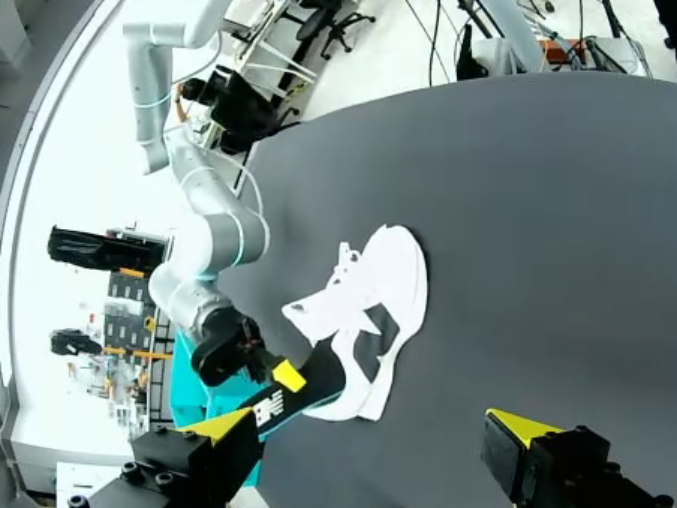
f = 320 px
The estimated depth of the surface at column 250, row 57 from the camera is 285.2 centimeters.
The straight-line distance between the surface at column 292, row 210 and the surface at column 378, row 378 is 48.3 centimeters.
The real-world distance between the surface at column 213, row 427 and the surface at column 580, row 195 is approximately 39.7 centimeters.
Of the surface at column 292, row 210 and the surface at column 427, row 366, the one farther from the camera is the surface at column 292, row 210.
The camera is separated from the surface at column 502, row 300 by 33.3 centimeters.
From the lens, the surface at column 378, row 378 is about 43.0 centimeters away.
